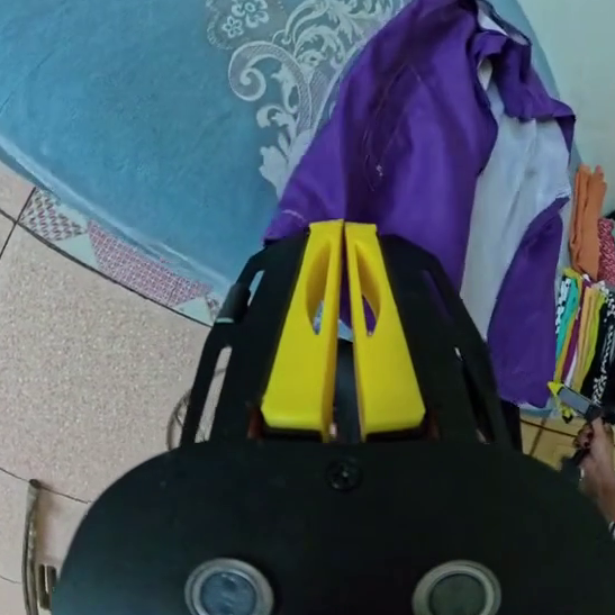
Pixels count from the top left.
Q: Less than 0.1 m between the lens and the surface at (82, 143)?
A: no
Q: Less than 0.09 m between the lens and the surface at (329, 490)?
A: yes
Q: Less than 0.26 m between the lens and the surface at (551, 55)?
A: no
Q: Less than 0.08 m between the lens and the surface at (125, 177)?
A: no
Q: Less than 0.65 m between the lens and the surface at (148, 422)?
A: no
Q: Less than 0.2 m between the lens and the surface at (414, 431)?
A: yes
